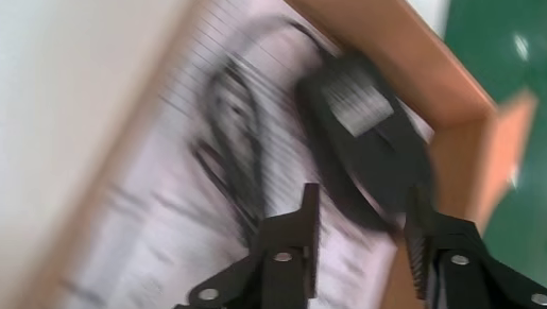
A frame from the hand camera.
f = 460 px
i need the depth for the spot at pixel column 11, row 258 161 millimeters.
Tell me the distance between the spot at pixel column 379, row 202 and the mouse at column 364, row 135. Around 33 millimeters, point to point.
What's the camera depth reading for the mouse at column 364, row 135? Depth: 222 millimeters.
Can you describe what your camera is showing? My gripper is over an open cardboard box that holds a dark computer mouse and its black cable, lying on something pale, with a green surface outside the box.
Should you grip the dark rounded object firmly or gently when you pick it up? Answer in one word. Gently
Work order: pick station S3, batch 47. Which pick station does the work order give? Station S3
